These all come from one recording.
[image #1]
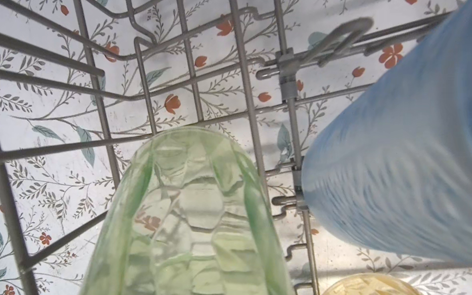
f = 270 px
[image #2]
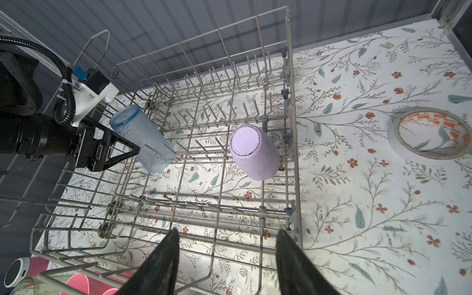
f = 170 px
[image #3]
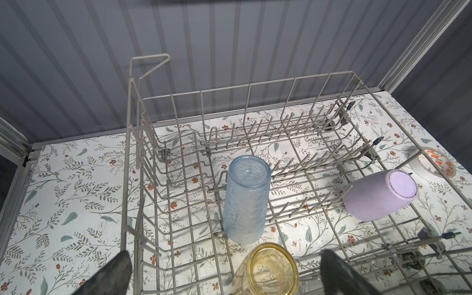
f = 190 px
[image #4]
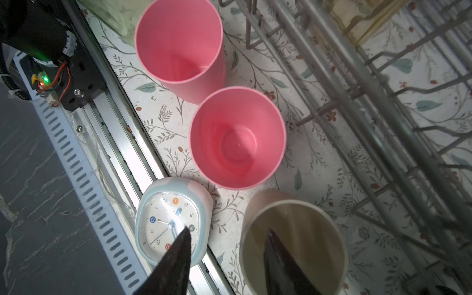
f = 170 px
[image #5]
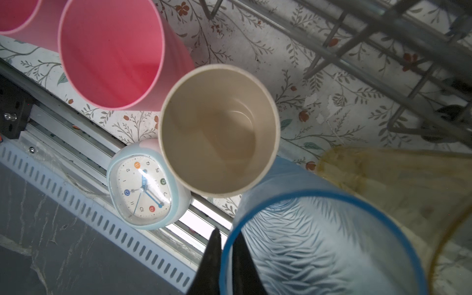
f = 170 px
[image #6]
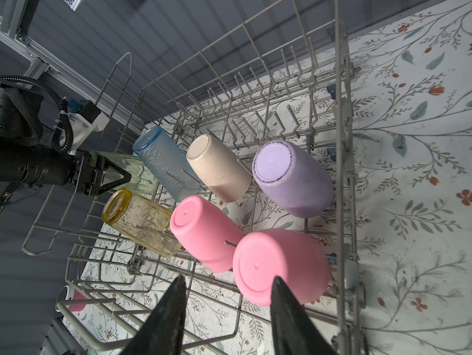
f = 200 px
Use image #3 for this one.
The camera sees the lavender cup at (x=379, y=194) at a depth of 34 centimeters.
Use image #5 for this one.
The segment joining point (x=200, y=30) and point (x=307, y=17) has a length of 12 centimeters.
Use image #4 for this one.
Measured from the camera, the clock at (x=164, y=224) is 21 centimeters away.
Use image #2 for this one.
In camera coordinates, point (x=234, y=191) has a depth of 37 centimeters.
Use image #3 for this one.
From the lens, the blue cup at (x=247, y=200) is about 28 centimeters away.
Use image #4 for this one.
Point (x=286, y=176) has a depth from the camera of 23 centimeters.
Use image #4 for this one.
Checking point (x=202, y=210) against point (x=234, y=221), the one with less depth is point (x=202, y=210).
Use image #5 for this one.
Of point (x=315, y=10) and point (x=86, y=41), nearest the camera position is point (x=86, y=41).
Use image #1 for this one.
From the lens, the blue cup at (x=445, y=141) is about 7 centimeters away.
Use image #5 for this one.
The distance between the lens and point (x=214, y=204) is 22 centimeters.
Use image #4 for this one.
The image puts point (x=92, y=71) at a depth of 26 centimeters.
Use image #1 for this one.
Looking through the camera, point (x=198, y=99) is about 24 centimeters away.
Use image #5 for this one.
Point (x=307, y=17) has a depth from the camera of 18 centimeters.
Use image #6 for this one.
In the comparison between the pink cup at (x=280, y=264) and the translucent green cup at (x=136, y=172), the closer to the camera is the pink cup.
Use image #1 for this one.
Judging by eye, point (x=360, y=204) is 12 centimeters from the camera.
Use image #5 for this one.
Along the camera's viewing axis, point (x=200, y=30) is 20 centimeters out.
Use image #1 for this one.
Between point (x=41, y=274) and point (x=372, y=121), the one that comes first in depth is point (x=372, y=121).
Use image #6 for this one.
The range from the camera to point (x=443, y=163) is 26 centimeters.
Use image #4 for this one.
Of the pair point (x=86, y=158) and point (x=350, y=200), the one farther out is point (x=86, y=158).
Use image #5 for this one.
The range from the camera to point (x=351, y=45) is 18 centimeters.
